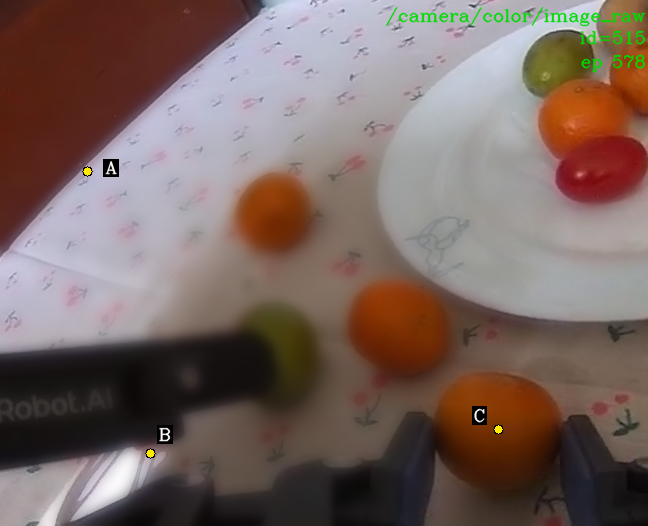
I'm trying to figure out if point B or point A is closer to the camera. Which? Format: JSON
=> {"answer": "point B"}
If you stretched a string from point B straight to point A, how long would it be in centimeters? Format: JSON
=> {"answer_cm": 26.3}
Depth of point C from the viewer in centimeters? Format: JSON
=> {"answer_cm": 13.1}
